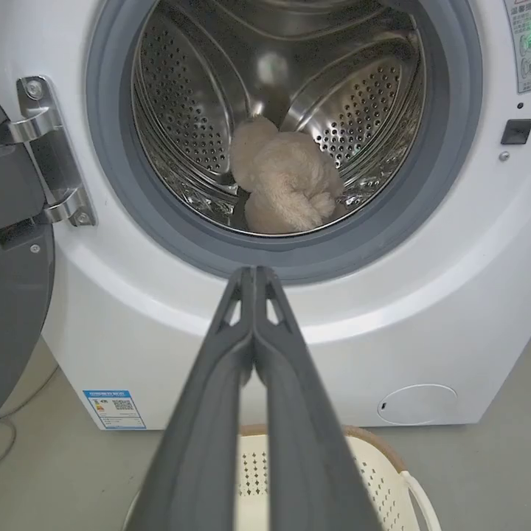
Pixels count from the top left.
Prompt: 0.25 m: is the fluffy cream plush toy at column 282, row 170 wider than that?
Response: no

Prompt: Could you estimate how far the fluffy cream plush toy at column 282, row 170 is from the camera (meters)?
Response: ~0.460 m

